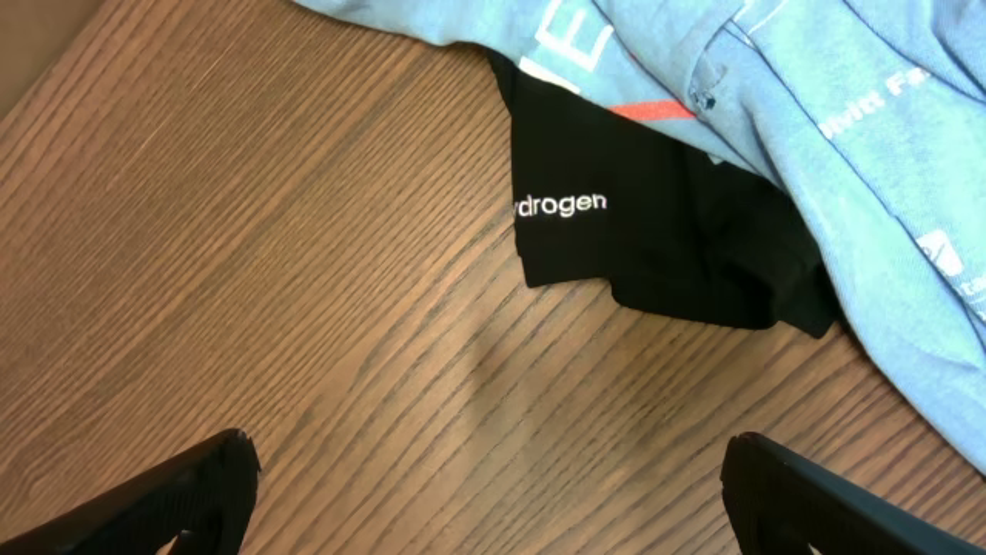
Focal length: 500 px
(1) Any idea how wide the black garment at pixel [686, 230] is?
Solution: 7.1 cm
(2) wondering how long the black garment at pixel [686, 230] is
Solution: 14.7 cm
